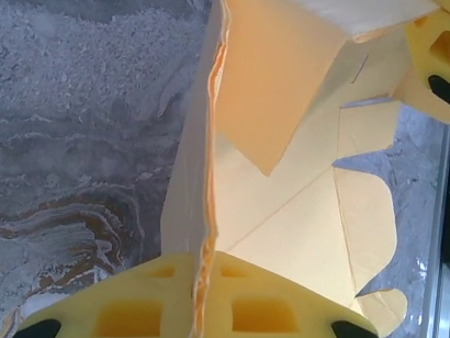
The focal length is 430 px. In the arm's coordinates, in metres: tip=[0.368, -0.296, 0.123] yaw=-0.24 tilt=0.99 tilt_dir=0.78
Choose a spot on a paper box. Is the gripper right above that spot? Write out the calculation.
Paper box: at (306, 43)
Spot straight below the gripper: (31, 273)
Gap right in the image: about 0.026 m
Gap up in the image: about 0.059 m
Image right, in the arm's axes = (cos(yaw), sin(yaw)) = (cos(-0.24), sin(-0.24)) = (0.971, -0.238)
Image up, in the arm's axes = (-sin(yaw), cos(yaw)) = (0.238, 0.971)
Move = gap right * image right + gap up * image up = 0.026 * (0.971, -0.238) + 0.059 * (0.238, 0.971) = (0.039, 0.051) m
Target = tip + move = (0.368, -0.296) + (0.039, 0.051) = (0.407, -0.245) m
Length of the move = sqrt(0.039^2 + 0.051^2) = 0.064 m
Lined up (within 0.02 m)? 0.064 >= 0.02, so no
